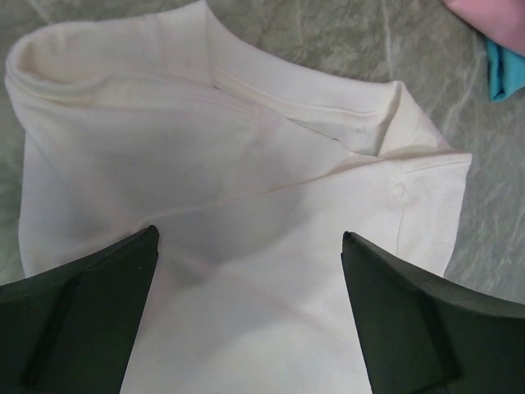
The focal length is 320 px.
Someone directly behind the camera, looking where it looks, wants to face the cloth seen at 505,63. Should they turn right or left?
right
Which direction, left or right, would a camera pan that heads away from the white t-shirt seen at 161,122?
right
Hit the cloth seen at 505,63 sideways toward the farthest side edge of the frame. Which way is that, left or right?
left
